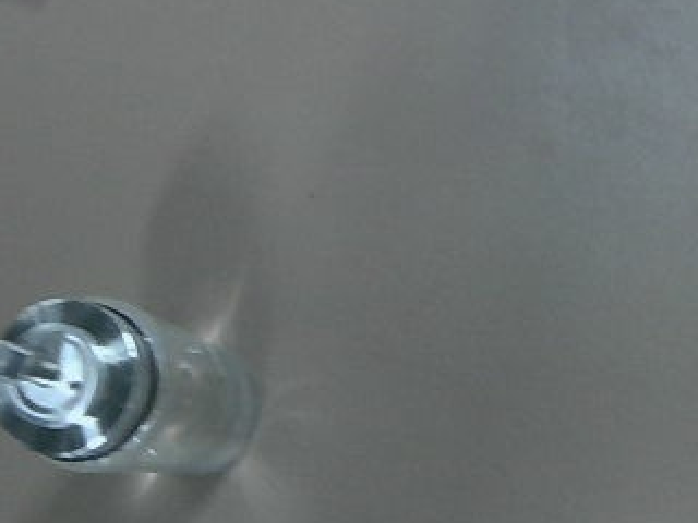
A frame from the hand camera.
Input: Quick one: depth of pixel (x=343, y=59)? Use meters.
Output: 0.508
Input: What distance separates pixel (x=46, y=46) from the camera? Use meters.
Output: 0.529
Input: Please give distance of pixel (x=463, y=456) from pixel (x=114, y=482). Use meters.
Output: 0.166
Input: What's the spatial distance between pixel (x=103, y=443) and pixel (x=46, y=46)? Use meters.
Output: 0.278
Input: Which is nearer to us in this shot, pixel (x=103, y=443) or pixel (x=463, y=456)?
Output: pixel (x=103, y=443)
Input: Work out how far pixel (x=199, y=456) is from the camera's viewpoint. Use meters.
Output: 0.426
